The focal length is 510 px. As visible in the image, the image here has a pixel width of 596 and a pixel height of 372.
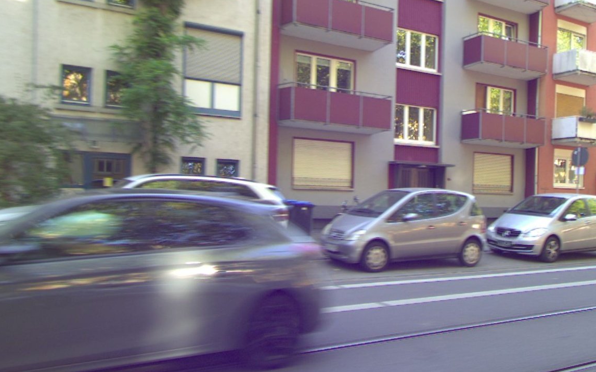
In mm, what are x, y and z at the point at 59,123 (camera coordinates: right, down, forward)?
(-4946, -1245, 11280)

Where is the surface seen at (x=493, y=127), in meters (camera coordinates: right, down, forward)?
(7.51, -2.16, 18.99)

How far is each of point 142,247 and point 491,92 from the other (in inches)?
779

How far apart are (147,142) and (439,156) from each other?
1072 centimetres

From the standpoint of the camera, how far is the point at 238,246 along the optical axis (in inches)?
165

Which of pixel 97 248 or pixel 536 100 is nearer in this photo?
pixel 97 248

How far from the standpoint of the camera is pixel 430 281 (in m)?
8.11

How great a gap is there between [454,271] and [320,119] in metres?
8.27

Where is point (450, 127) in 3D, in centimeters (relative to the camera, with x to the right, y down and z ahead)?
(594, -222, 1952)

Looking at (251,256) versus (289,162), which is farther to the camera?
(289,162)

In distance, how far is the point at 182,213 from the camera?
177 inches

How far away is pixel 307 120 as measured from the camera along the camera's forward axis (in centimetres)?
1668

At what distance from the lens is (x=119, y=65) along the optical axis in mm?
13479

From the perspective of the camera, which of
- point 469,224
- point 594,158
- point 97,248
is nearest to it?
point 97,248

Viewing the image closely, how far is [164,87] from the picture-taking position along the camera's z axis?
1345cm

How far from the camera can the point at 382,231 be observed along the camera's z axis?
9.73m

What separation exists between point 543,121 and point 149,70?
1621cm

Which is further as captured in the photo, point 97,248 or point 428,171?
point 428,171

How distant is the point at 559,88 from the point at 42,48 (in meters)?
19.6

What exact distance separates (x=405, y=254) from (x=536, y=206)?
12.6ft

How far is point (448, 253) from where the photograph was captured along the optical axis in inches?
455

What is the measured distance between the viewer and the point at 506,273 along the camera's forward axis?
896cm

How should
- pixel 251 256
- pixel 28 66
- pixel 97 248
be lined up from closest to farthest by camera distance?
pixel 97 248 → pixel 251 256 → pixel 28 66
